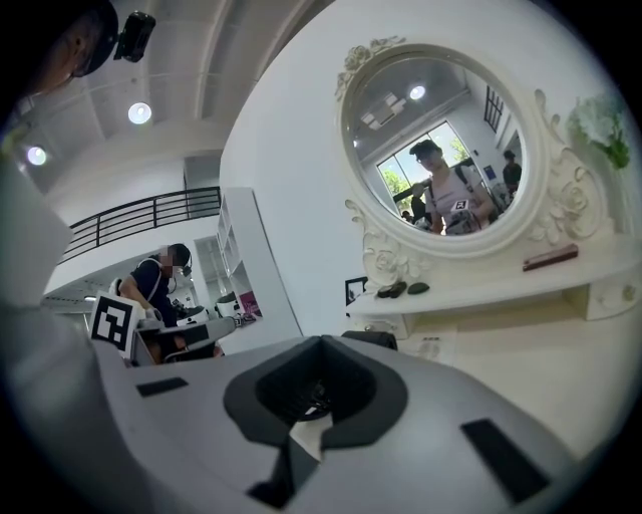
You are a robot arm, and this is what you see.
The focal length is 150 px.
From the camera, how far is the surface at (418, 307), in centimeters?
27.7 centimeters

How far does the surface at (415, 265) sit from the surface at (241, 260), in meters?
1.152 meters

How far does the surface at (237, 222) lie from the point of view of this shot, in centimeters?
111.1 centimeters

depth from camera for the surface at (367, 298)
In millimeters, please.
433 millimeters

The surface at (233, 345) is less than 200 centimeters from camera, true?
yes

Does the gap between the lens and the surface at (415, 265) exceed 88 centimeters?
no

